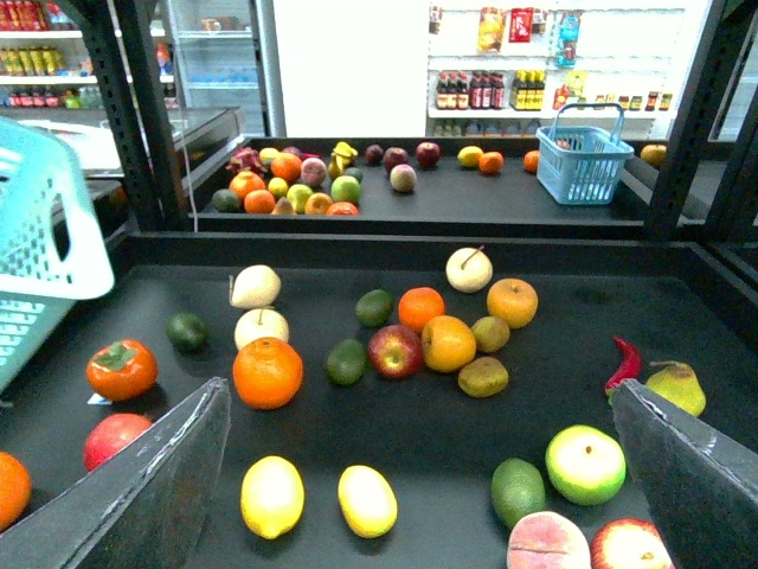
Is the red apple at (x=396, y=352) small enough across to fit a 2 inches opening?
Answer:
No
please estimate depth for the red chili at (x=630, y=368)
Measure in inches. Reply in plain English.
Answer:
The range from the camera to the red chili at (x=630, y=368) is 27.5 inches.
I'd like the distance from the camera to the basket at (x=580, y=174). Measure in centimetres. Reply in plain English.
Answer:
The estimated depth of the basket at (x=580, y=174) from the camera is 132.2 centimetres.
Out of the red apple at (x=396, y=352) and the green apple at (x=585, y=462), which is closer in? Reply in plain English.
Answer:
In this photo, of the red apple at (x=396, y=352) and the green apple at (x=585, y=462), the one closer to the camera is the green apple.
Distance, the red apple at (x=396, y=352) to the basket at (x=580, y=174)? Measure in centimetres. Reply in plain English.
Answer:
The actual distance between the red apple at (x=396, y=352) and the basket at (x=580, y=174) is close to 93.4 centimetres.
